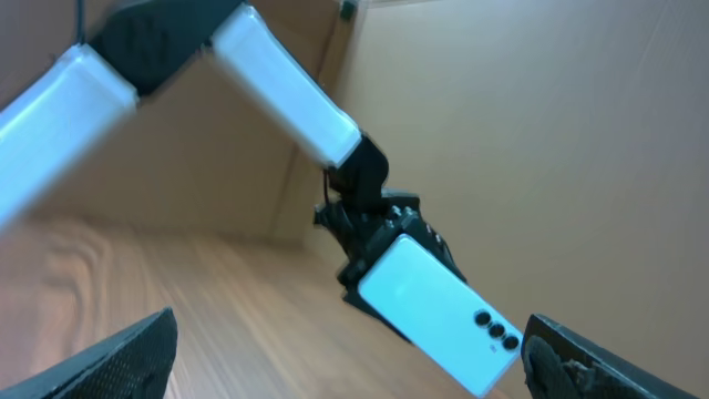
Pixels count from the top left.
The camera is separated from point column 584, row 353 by 0.07 m.
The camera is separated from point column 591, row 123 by 0.61 m.
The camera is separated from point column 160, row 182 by 0.89 m.
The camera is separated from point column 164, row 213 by 0.92 m.
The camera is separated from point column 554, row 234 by 0.63 m.
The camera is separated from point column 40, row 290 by 0.53 m.
